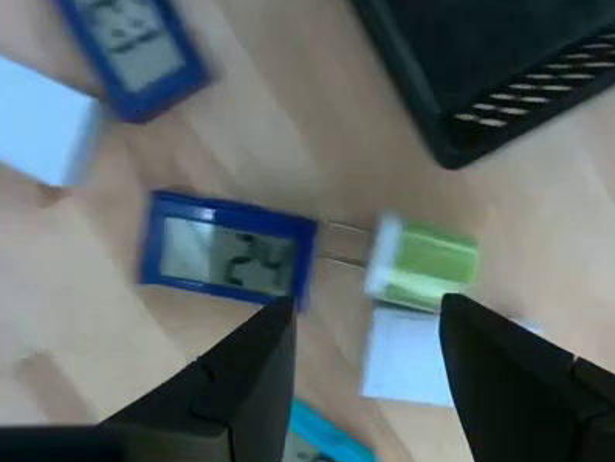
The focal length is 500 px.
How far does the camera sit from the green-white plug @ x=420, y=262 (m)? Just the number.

0.171

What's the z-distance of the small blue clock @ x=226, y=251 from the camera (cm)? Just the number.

19.0

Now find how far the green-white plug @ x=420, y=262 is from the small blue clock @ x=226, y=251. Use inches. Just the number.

2.8

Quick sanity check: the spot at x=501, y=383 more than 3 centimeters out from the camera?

yes

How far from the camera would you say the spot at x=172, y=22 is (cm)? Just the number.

18.2

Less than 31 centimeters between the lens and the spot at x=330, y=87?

yes

